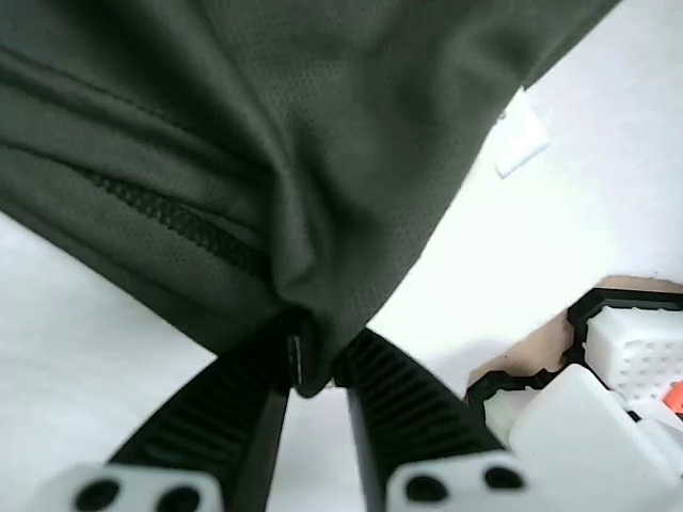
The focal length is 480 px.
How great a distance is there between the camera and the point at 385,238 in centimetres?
12.2

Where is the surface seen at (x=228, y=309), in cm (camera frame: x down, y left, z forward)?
(1.6, 2.8, 13.2)

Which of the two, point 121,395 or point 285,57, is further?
point 121,395

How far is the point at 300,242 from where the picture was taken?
0.125 metres

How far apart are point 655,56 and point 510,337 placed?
0.355ft

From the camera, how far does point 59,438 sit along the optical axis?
16.2 cm

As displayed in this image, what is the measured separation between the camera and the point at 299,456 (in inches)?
8.05

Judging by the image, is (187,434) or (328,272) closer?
(187,434)

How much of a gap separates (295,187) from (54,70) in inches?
2.21

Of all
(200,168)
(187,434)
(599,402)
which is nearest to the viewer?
(187,434)

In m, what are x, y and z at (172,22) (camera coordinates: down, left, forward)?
(-0.044, 0.031, 0.095)

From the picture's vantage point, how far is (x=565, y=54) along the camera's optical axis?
0.411 feet

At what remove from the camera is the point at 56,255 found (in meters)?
0.123

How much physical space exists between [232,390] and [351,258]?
0.152ft

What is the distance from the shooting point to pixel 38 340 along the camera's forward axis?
0.137 m

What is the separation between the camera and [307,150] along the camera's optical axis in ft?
0.395

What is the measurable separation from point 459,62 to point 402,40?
1.4 centimetres

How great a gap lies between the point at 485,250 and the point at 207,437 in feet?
0.360

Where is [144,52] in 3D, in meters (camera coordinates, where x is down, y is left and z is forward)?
(-0.040, 0.038, 0.099)

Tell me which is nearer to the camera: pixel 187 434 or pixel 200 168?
pixel 187 434

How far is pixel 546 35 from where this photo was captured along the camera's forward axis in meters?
0.114

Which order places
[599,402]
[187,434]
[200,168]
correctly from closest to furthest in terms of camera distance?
1. [187,434]
2. [200,168]
3. [599,402]

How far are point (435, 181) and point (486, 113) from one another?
0.020 metres
